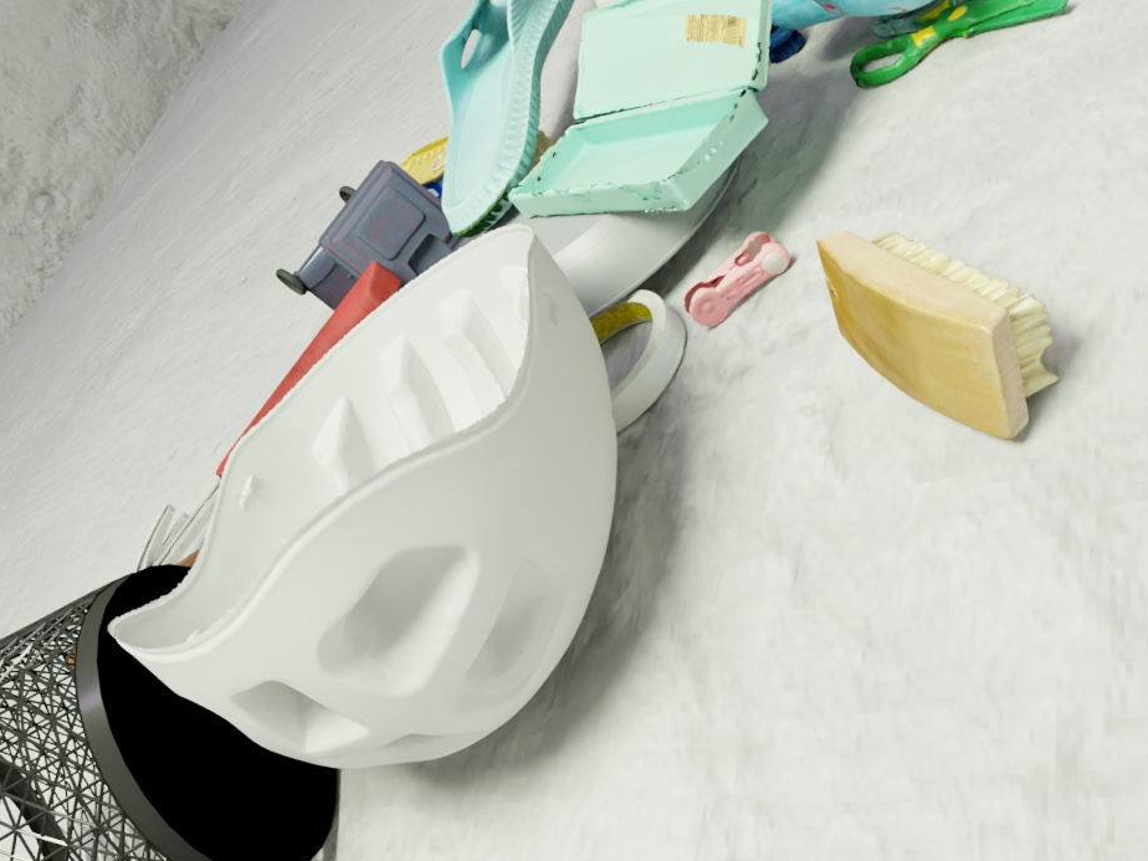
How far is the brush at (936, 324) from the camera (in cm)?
44.2
